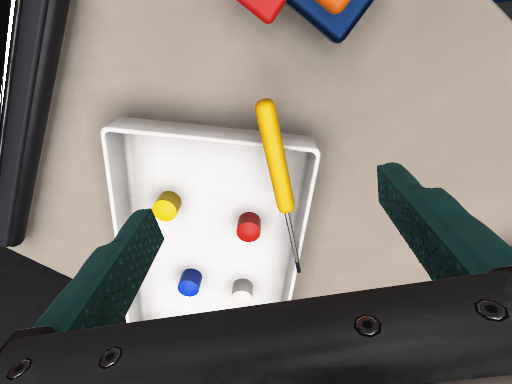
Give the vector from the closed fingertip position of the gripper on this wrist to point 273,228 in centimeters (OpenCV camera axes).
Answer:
(2.1, 4.5, 27.8)

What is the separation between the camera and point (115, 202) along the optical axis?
14.60 inches

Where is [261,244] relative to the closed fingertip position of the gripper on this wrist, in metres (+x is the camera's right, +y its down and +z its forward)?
(0.005, 0.070, 0.291)

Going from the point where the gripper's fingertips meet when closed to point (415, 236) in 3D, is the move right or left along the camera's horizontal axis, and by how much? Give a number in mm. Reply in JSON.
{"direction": "right", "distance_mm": 52}

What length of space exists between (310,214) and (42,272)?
4.992 ft

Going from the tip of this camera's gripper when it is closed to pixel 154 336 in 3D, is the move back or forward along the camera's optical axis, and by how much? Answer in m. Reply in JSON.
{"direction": "back", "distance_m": 0.089}

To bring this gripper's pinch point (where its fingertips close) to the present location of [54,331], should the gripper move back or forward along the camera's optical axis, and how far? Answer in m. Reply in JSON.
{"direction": "back", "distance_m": 0.064}

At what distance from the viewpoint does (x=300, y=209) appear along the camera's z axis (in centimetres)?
39.6

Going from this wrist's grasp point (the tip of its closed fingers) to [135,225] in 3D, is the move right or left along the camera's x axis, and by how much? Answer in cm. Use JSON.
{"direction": "left", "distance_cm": 5.9}

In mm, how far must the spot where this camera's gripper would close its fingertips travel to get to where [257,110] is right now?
162

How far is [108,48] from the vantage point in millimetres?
336

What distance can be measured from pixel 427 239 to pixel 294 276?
12.86 inches

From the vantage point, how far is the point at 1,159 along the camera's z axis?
1.164 feet

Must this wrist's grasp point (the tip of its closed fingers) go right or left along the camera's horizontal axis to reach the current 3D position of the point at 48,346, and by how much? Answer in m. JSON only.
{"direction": "left", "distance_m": 0.049}

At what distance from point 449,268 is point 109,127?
1.088 feet

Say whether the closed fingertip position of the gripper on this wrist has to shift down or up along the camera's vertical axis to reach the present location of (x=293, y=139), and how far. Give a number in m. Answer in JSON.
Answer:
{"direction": "up", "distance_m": 0.066}

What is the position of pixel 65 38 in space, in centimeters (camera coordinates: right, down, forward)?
(-20.7, -16.7, 33.3)

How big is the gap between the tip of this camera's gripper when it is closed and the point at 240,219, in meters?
0.261

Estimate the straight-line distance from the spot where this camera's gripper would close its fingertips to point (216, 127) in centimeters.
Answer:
23.1

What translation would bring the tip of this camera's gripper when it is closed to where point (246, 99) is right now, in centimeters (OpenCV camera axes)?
(-1.4, -11.4, 20.4)
